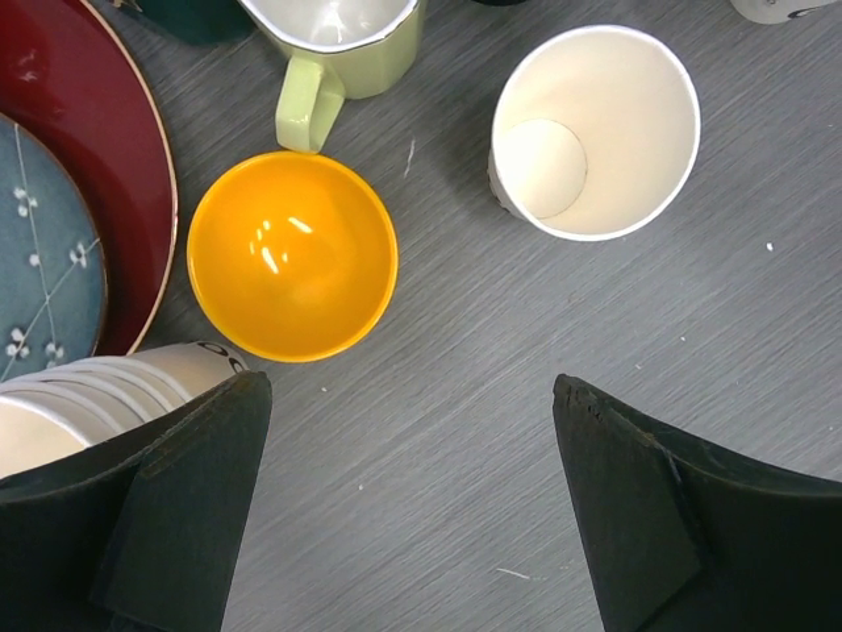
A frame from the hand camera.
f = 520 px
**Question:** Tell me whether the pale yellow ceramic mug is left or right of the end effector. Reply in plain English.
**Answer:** The pale yellow ceramic mug lies to the gripper's left.

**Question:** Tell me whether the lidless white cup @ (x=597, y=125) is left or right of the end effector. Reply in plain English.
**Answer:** The lidless white cup @ (x=597, y=125) lies to the gripper's right.

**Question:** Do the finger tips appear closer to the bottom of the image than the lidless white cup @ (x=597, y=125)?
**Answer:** Yes.

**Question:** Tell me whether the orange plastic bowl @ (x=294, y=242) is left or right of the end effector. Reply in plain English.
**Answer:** The orange plastic bowl lies to the gripper's left.

